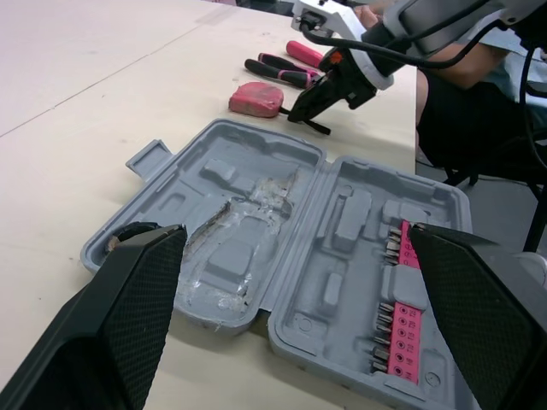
what depth is point column 214, row 256 at
Report lengths in cm. Just the number. 23.2
Now determine: point column 484, row 275 or point column 324, row 393, which is farther from the camera? point column 324, row 393
Range to point column 387, row 255? Report lengths in cm. Just the number. 24.5
Checking: how far is point column 230, row 237 from my camera right now? Report lengths in cm. Just the number. 24.7
How far are point column 363, row 49 and point column 230, row 237 from each other? Report lengths in cm. Just the number. 20.1
For my depth test, please say which of point column 176, row 59 and point column 363, row 49 is the farther object. point column 176, row 59
